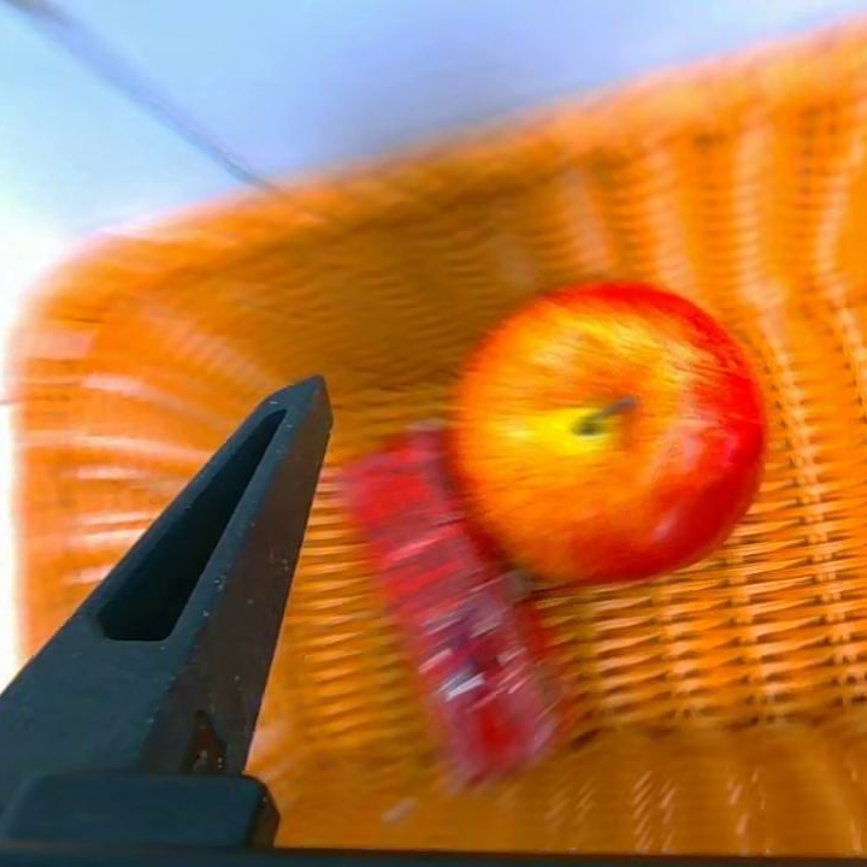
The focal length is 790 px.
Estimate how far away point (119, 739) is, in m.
0.068
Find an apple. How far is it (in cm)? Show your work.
Location: (607, 413)
Edge pixels: (452, 432), (765, 432)
Apparent span = 765 - 452 = 313 px
Actual span: about 7.6 cm
Depth = focal length * actual span / apparent span = 790 * 7.6 / 313 = 19.2 cm
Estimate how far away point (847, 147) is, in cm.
19.4
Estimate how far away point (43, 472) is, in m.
0.204
